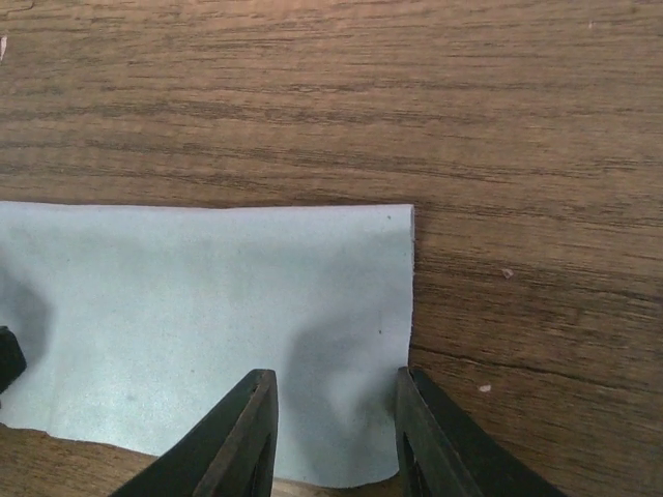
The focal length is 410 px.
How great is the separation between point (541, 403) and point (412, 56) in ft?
0.312

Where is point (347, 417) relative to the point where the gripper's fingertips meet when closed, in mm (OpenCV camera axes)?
(3, 7, 4)

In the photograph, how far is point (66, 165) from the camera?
0.141 metres

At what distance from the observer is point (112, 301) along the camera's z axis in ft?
0.401

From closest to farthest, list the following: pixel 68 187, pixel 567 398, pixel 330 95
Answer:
pixel 567 398 < pixel 330 95 < pixel 68 187

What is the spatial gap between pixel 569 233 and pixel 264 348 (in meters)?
0.081

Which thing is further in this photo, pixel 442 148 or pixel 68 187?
pixel 68 187

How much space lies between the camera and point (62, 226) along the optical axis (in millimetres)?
125

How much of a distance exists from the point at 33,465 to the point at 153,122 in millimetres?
114

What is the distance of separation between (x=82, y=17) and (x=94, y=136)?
2.01 inches

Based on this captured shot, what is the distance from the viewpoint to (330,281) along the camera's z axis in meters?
0.104

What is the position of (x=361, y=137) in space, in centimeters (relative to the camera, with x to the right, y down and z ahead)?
(0.9, -3.1, 11.3)

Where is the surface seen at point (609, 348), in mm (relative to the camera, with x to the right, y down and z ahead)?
(62, 22, 89)

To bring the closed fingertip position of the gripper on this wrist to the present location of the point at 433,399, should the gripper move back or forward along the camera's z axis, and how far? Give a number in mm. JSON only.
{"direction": "back", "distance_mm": 19}

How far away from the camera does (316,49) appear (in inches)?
4.79

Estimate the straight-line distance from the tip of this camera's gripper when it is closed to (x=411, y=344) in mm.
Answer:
22

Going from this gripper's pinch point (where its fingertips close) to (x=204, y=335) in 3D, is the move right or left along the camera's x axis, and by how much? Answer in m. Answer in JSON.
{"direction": "left", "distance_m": 0.037}

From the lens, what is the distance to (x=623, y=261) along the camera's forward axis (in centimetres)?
9.1

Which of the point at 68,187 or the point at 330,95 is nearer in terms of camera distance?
the point at 330,95

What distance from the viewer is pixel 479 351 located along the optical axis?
0.096 meters

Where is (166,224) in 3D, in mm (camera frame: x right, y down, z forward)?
(-47, -7, 116)

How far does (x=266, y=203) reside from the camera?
117mm

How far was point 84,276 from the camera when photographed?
126 mm

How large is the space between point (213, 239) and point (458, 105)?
0.247 feet

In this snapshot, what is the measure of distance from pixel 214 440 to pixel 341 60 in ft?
0.343

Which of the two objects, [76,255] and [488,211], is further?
[76,255]

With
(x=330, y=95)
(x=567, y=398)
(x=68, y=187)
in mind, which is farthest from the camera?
(x=68, y=187)
